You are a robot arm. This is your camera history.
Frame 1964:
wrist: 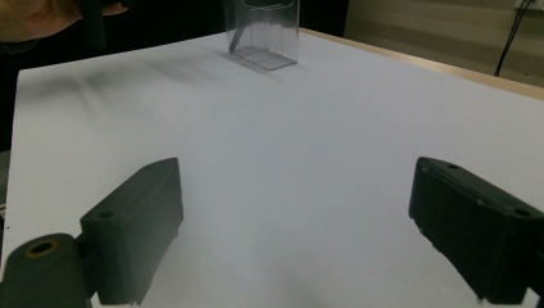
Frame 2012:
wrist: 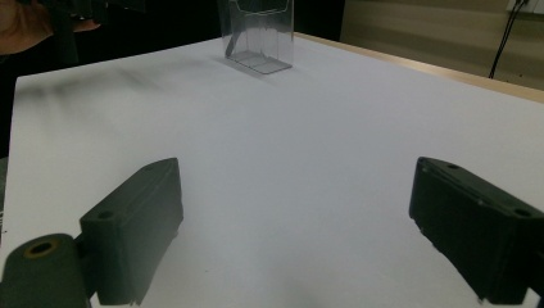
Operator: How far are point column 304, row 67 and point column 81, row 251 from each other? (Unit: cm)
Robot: The distance is about 41.9 centimeters.
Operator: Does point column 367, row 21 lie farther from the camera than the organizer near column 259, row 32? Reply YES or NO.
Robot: YES
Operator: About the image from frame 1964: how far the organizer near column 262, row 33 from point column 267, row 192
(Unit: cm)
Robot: Estimated: 26.5 centimeters.
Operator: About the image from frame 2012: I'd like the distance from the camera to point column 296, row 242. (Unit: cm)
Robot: Maybe 18.2 centimeters.
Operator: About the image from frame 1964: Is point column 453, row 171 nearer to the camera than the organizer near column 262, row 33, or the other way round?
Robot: Point column 453, row 171, by the look of it.
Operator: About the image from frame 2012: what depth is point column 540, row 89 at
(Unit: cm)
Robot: It's 114.1 centimeters away.
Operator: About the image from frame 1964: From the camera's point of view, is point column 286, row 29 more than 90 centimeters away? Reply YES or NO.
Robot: NO
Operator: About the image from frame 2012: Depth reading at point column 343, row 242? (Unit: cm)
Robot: Around 17.9 centimeters.
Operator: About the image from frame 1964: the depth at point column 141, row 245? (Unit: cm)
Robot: Roughly 6.9 centimeters.
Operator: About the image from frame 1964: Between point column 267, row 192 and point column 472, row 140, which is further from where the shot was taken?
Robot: Point column 472, row 140 sits farther back.
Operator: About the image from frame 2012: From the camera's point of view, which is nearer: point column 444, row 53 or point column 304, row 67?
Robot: Point column 304, row 67, by the look of it.
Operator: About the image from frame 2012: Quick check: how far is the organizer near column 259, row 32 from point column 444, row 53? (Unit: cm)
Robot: Just about 132.0 centimeters.
